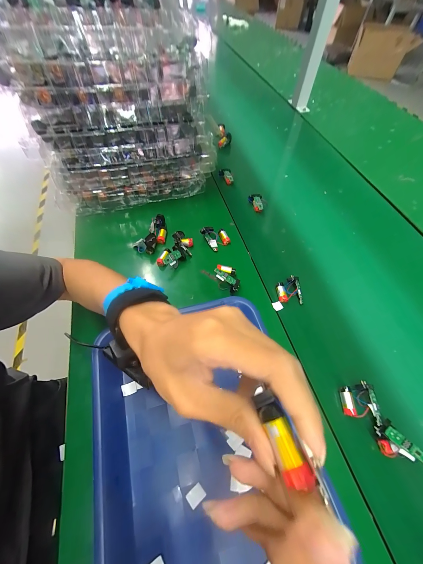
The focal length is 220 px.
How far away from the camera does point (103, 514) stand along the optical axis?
27.1 cm

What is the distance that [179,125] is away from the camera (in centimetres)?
41.3

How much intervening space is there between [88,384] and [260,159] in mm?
1118

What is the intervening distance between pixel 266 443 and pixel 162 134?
47.4 cm

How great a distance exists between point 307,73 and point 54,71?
0.783 m

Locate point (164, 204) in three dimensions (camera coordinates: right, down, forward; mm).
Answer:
(-110, -182, 523)

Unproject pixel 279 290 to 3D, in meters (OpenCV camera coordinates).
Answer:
(0.126, 0.015, 0.411)

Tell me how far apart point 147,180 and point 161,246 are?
0.475 ft

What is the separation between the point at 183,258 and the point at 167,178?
0.627ft

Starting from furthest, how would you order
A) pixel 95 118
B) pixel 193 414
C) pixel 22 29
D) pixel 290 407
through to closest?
1. pixel 95 118
2. pixel 22 29
3. pixel 193 414
4. pixel 290 407

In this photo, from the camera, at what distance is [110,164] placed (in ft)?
1.387

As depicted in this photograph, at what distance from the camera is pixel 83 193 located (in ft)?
1.481

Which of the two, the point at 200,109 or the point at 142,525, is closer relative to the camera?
the point at 142,525

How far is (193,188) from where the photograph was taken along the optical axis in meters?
0.535

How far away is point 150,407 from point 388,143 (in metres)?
0.945

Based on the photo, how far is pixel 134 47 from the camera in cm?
34.7

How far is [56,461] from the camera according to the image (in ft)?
1.092

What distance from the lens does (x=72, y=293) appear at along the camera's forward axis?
1.000 ft

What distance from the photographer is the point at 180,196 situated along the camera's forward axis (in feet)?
1.726

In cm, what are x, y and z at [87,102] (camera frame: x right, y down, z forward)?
(-19.7, -28.6, 35.4)

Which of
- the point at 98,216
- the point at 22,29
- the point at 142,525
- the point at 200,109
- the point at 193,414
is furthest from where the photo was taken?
the point at 98,216

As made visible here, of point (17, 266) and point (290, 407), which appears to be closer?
point (290, 407)

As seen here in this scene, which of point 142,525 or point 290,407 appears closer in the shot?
point 290,407
